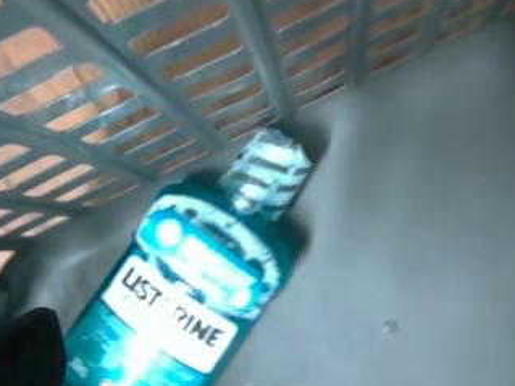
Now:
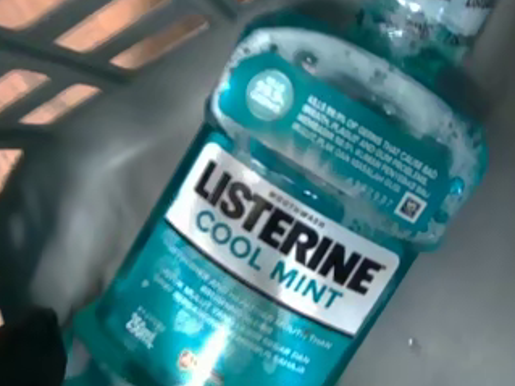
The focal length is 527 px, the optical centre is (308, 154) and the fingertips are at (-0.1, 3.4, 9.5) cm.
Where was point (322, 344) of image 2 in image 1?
[187, 378]
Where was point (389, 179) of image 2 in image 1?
[229, 282]
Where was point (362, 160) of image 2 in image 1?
[215, 271]
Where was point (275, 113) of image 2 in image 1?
[170, 243]
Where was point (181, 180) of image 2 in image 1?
[113, 276]
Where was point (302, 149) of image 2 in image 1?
[183, 263]
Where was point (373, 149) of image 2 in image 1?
[222, 265]
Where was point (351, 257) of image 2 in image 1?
[206, 326]
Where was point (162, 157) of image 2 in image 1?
[102, 261]
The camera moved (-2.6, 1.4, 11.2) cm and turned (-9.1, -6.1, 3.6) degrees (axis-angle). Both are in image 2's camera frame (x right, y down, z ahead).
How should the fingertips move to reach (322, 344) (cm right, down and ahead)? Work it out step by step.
Same point in image 1: (187, 378)
Lens distortion: small
With the camera's turn undone = (187, 378) rotated by (9.1, 6.1, -3.6) degrees = (260, 287)
Shift in x = 260 - 322 = -62 px
Pixels from centre = 260 - 308 = -48 px
Depth = (focal length × move right - pixels from centre × move ahead) / shift = (527 × (-2.6) - (-48) × 11.2) / (-62) = (-1370.2 - (-537.6)) / (-62) = -832.6 / (-62) = 13.4 cm
Right of the camera = (x - centre x) × depth / focal length = (322 - 308) × 13.4 / 527 = 0.4 cm
Down from the camera = (y - centre y) × depth / focal length = (344 - 154) × 13.4 / 527 = 4.8 cm
Offset = (right, down, depth) - fingertips = (0.4, 4.8, 13.4) - (-0.1, 3.4, 9.5) = (0.5, 1.4, 3.9) cm
If I closed now, would that point be between the fingertips? no
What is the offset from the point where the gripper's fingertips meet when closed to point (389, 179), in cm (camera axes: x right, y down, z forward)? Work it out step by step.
Same point in image 1: (229, 282)
Lens distortion: small
With the camera's turn undone = (229, 282) rotated by (9.1, 6.1, -3.6) degrees = (292, 198)
Shift in x = 292 - 389 = -97 px
Pixels from centre = 292 - 308 = -16 px
Depth = (focal length × move right - pixels from centre × move ahead) / shift = (527 × (-2.6) - (-16) × 11.2) / (-97) = (-1370.2 - (-179.2)) / (-97) = -1191 / (-97) = 12.3 cm
Right of the camera = (x - centre x) × depth / focal length = (389 - 308) × 12.3 / 527 = 1.9 cm
Down from the camera = (y - centre y) × depth / focal length = (179 - 154) × 12.3 / 527 = 0.6 cm
Offset = (right, down, depth) - fingertips = (1.9, 0.6, 12.3) - (-0.1, 3.4, 9.5) = (2.0, -2.8, 2.8) cm
If I closed now, would that point be between the fingertips? no
